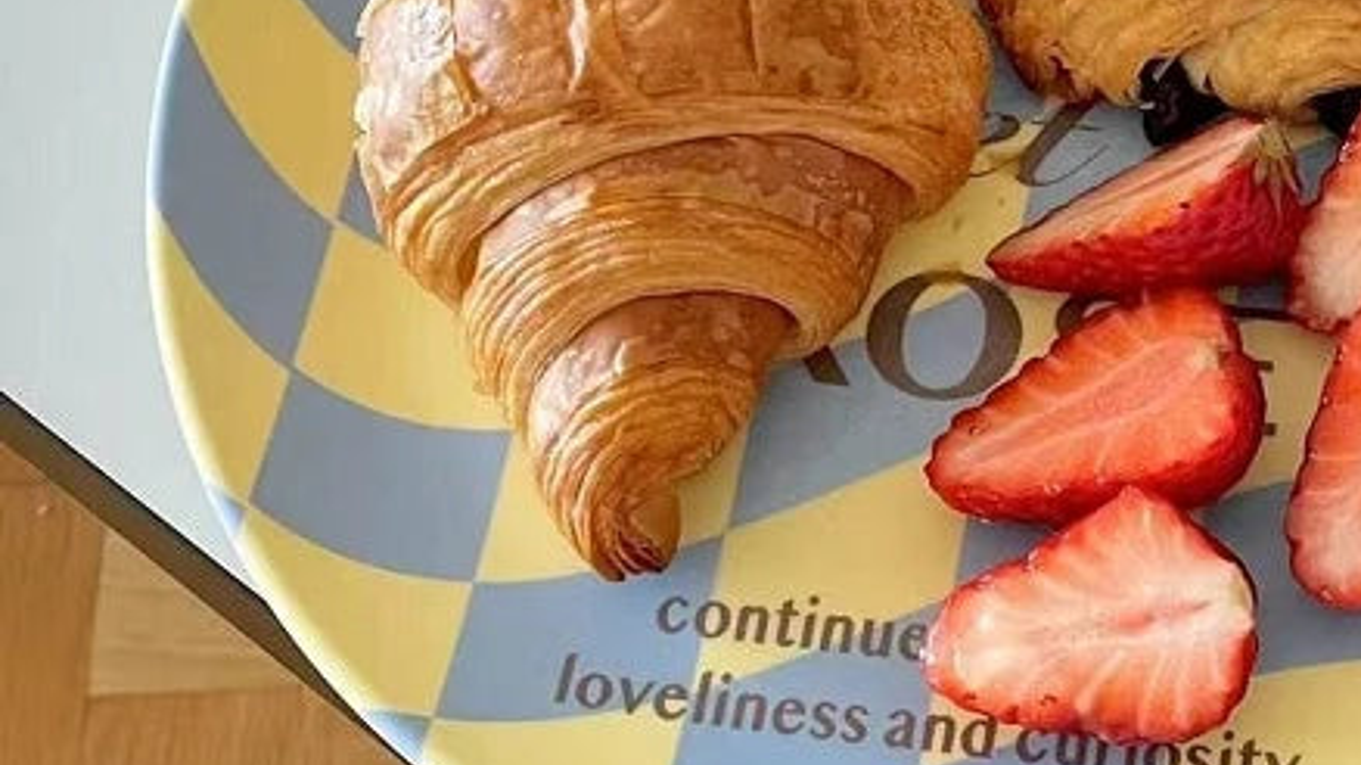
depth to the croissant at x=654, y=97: 60.3 cm
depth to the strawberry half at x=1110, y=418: 60.6 cm
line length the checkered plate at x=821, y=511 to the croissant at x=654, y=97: 6.3 cm
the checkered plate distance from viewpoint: 61.5 cm
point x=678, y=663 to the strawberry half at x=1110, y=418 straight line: 6.7 cm
